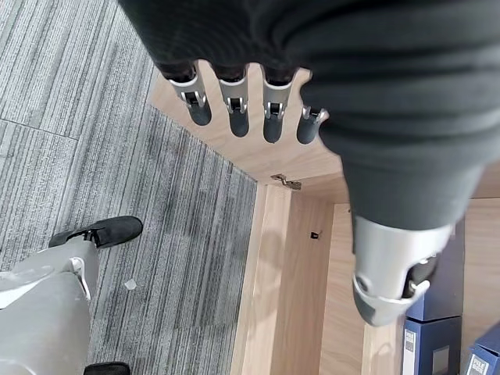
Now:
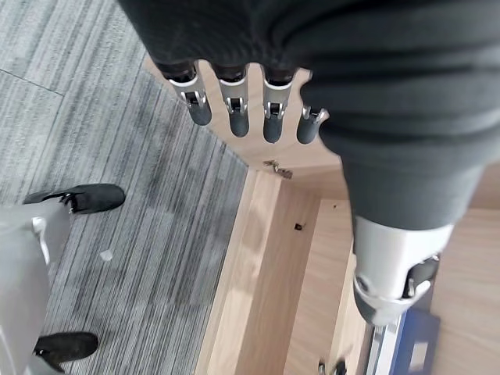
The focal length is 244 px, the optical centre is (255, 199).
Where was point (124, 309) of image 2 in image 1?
[152, 336]
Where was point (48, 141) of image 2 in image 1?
[67, 183]
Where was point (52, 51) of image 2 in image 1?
[63, 101]
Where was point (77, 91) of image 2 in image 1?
[90, 134]
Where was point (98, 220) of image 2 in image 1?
[120, 252]
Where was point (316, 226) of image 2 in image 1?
[332, 233]
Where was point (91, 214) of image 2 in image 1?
[113, 247]
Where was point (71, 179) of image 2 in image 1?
[91, 216]
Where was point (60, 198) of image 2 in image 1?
[83, 235]
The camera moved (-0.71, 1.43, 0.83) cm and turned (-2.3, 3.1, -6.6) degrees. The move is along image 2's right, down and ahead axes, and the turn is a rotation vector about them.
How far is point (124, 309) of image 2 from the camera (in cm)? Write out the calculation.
Same point in image 1: (152, 336)
Lens distortion: small
Without the rotation = (152, 336) rotated by (2.3, -3.1, 6.6) degrees = (124, 313)
Shift in y = 313 - 309 = 4 px, too small to triangulate
Depth ≈ 60.6 cm
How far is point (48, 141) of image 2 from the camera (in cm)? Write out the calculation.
Same point in image 1: (67, 183)
Lens distortion: small
Without the rotation = (67, 183) rotated by (2.3, -3.1, 6.6) degrees = (48, 149)
Shift in y = 149 - 141 = 8 px, too small to triangulate
Depth ≈ 49.4 cm
